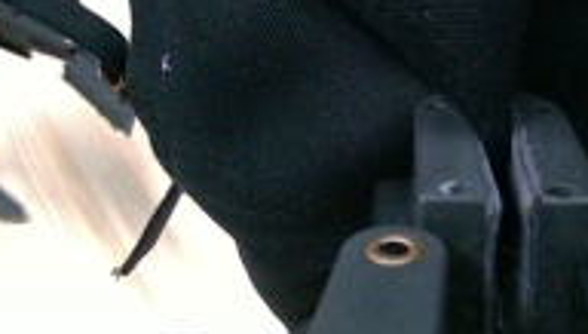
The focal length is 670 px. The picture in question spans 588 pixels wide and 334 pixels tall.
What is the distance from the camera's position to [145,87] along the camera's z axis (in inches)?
5.15

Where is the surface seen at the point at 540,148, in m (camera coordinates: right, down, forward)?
(0.033, -0.002, 0.084)

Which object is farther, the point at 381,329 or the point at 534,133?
the point at 534,133

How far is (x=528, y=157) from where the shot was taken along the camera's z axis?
0.272ft

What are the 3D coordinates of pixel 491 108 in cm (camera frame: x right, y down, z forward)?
(2.8, -0.8, 9.0)

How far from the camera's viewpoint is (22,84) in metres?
0.539

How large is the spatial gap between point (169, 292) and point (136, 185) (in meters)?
0.086

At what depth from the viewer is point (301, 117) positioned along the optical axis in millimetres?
104

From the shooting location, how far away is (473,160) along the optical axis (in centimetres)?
8.2

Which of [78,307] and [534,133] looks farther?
[78,307]

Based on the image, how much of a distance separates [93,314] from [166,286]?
39mm

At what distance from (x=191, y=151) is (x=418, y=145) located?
0.048 meters

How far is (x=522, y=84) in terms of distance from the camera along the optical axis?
0.111m

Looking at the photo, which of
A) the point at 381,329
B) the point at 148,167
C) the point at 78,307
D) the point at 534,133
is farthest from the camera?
the point at 148,167

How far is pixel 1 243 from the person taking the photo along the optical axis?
43.3 centimetres

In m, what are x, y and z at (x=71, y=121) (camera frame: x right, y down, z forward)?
(-0.149, -0.034, 0.492)

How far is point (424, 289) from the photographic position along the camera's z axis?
2.55 inches

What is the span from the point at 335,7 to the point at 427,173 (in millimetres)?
29

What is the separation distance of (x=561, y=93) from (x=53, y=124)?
43.6 centimetres

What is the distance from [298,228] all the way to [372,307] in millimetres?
54

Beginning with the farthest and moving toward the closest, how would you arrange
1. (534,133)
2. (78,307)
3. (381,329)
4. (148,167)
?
(148,167), (78,307), (534,133), (381,329)

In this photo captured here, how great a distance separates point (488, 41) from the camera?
0.087 metres

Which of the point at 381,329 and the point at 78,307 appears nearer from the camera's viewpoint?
the point at 381,329
